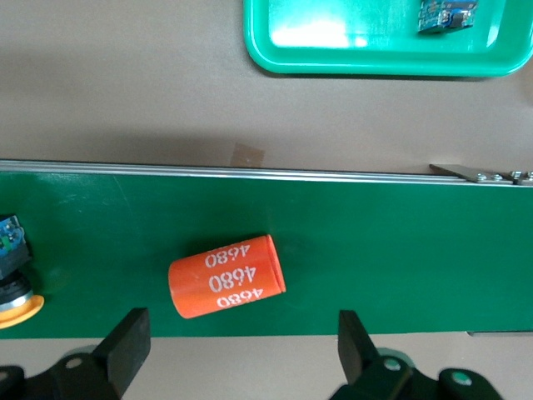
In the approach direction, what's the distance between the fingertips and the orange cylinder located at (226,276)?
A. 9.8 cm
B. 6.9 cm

B

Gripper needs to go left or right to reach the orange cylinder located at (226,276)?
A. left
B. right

A

